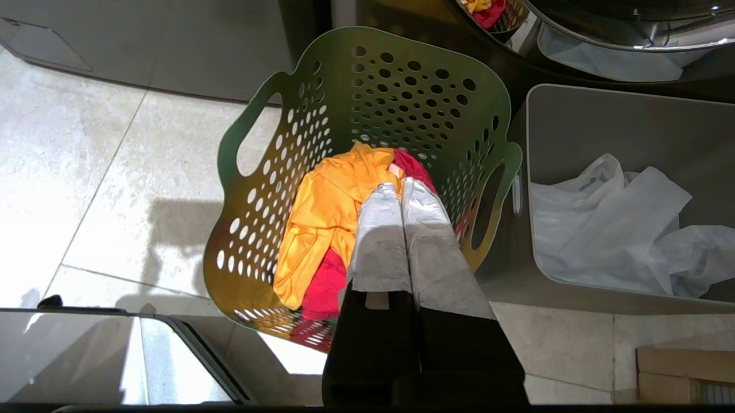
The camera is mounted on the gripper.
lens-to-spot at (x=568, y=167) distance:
0.62 meters
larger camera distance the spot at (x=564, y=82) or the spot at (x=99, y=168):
The spot at (x=99, y=168)
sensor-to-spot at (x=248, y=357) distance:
0.65 meters
